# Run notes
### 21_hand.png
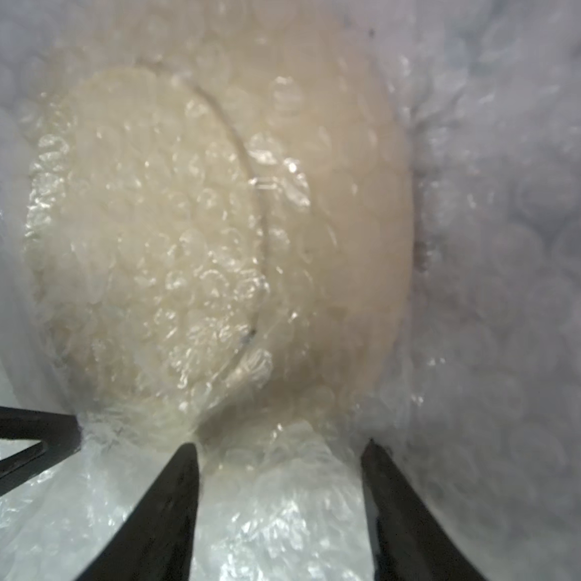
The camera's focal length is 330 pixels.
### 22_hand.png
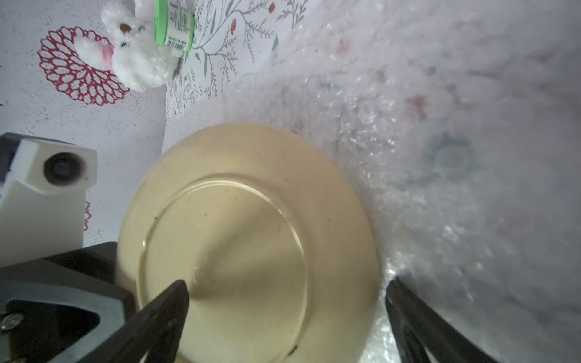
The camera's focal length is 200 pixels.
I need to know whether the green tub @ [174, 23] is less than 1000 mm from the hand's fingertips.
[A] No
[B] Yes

[B] Yes

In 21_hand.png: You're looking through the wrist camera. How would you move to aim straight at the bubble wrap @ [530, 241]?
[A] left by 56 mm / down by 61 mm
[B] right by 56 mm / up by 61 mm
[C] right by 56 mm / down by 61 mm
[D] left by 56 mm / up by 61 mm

[B] right by 56 mm / up by 61 mm

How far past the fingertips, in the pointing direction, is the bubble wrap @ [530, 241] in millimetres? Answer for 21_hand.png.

9 mm

